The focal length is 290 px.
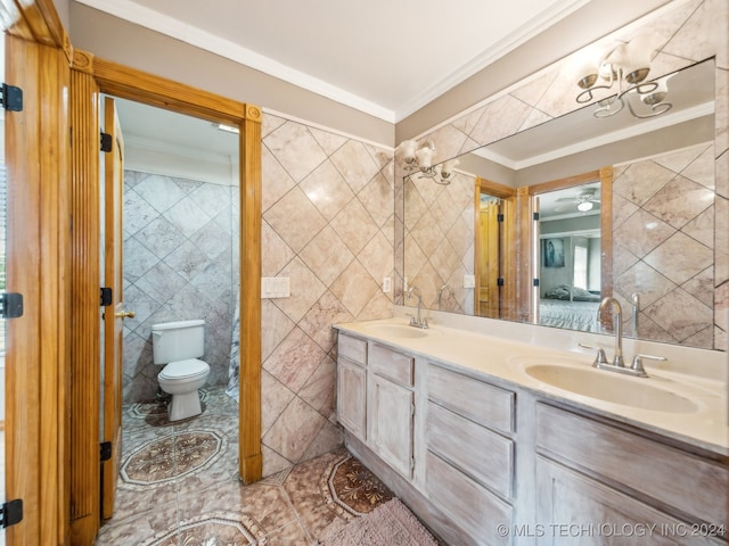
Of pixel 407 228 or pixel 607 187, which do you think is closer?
pixel 607 187

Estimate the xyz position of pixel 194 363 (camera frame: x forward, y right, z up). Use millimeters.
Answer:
(2609, -1556, -827)

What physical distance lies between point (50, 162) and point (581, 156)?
229cm

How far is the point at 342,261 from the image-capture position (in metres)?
2.02

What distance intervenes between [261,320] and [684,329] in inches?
75.9

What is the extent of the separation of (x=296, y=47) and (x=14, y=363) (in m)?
1.95

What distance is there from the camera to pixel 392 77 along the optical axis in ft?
6.21

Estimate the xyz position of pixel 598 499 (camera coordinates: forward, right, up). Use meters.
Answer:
(0.79, 0.65, -0.63)

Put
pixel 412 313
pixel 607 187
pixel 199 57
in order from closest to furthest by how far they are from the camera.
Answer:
pixel 607 187 → pixel 199 57 → pixel 412 313

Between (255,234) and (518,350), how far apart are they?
5.07 ft

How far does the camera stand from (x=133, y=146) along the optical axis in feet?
8.98

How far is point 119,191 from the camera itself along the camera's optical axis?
66.3 inches

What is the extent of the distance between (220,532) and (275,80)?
2.48 m

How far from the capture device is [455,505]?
118cm

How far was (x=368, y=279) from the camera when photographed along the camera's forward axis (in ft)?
7.09

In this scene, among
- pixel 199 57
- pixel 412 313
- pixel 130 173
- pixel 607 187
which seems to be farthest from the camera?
pixel 130 173

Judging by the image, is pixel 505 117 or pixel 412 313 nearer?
pixel 505 117

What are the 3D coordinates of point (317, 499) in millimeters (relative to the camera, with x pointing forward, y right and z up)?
(1569, -260, -1248)

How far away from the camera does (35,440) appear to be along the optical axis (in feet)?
3.57

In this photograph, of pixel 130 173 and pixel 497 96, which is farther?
pixel 130 173

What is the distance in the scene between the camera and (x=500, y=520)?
1027 millimetres

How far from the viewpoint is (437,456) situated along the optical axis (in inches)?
50.0

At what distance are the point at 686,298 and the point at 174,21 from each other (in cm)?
261
